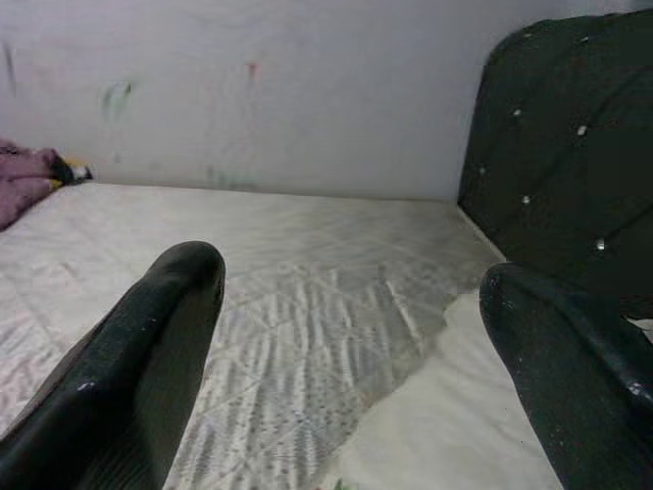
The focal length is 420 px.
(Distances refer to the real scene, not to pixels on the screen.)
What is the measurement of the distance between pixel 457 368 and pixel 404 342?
26.4 cm

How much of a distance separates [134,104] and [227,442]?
3.672ft

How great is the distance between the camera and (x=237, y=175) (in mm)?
1369

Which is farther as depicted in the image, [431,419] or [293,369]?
[293,369]

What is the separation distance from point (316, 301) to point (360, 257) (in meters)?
0.219

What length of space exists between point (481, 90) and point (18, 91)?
139.6 centimetres

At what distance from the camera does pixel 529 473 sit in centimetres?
34.0

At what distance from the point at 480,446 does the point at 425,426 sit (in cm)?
5.2

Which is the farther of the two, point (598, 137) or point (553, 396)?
point (598, 137)

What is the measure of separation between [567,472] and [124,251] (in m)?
1.020

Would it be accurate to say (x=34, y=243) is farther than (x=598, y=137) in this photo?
Yes

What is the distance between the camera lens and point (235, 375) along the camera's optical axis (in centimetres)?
63.3

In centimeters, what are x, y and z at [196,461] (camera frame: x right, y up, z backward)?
(-16.1, -26.8, -50.0)

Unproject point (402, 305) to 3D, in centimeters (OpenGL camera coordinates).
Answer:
(14.8, -12.9, -83.3)

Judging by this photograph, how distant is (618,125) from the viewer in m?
0.696

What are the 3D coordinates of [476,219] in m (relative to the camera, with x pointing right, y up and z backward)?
(0.437, 0.064, -1.221)

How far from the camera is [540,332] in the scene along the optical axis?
7.8cm

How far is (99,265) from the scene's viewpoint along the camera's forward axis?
0.892 m

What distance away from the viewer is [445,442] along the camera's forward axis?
1.234ft

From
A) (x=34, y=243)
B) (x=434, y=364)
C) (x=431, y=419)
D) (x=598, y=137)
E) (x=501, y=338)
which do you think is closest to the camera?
(x=501, y=338)

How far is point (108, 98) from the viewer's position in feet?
4.171

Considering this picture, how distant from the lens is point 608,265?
70.0 centimetres

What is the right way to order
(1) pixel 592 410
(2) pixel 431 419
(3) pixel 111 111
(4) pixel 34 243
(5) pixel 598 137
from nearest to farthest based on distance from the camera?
(1) pixel 592 410 < (2) pixel 431 419 < (5) pixel 598 137 < (4) pixel 34 243 < (3) pixel 111 111
